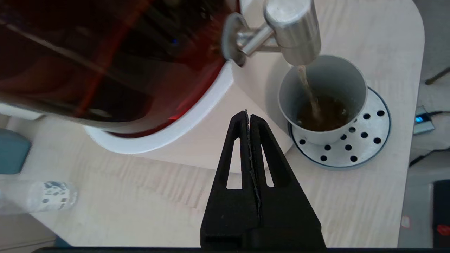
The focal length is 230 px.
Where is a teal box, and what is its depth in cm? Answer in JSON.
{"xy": [12, 151], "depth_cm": 71.6}
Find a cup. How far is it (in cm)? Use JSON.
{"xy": [338, 75], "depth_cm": 22.7}
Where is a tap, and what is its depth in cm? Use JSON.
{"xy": [292, 31], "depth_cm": 12.7}
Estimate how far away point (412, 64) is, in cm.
31.2
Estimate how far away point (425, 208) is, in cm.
65.7
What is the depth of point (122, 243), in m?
0.467
